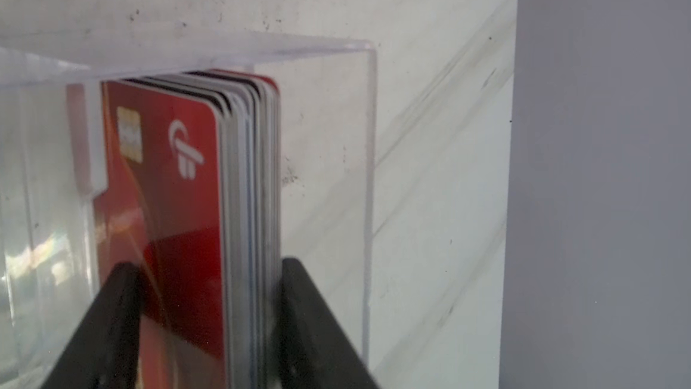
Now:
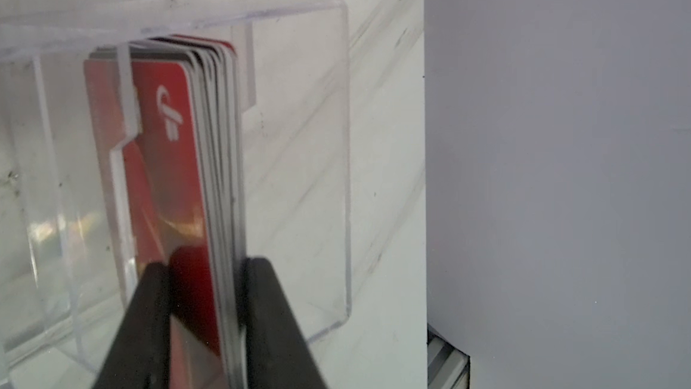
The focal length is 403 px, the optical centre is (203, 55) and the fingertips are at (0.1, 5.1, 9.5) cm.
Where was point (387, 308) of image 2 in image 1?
[457, 366]
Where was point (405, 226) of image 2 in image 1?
[481, 280]
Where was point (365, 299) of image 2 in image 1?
[431, 354]
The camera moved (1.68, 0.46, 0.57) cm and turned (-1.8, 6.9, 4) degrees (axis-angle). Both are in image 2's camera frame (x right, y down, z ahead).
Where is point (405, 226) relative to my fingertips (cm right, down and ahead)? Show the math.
Match in image 1: (481, 280)
Lens distortion: small
Corrected for the turn = (481, 280) rotated by (1.8, -6.9, -4) degrees = (424, 232)
Parallax in x = 424 - 405 = 19 px
Pixels from centre = 424 - 203 = 221 px
Depth = (focal length · move right - pixels from centre · move ahead) / parallax = (403 · 1.68 - 221 · 0.57) / 19 = (677.04 - 125.97) / 19 = 551.07 / 19 = 29.0 cm
Right of the camera ≈ 14.6 cm
Down from the camera ≈ 11.5 cm
From the fingertips = (right, down, depth) - fingertips = (14.6, 11.5, 29.0) - (0.1, 5.1, 9.5) = (14.5, 6.4, 19.5) cm
Between the fingers? no
